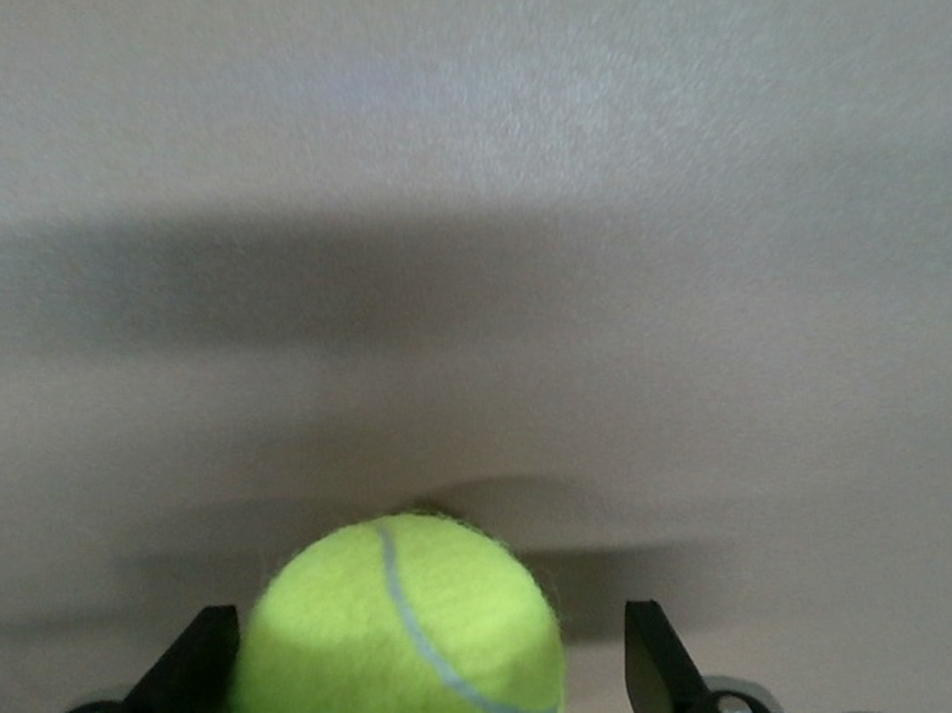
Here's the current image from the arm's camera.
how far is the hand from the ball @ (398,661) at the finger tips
Approximately 5.1 cm
